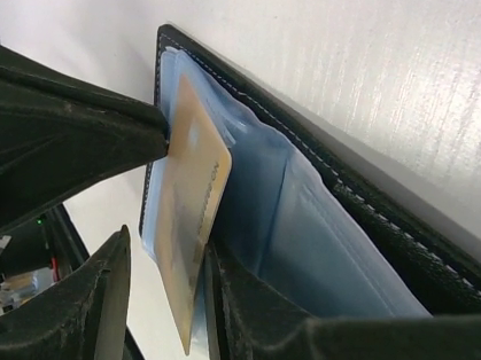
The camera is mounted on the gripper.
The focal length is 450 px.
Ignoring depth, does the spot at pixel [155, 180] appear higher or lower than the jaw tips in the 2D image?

The spot at pixel [155, 180] is higher in the 2D image.

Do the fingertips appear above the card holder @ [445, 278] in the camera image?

Yes.

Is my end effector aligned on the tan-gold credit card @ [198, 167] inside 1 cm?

no

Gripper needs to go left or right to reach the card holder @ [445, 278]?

Confirmed: right.

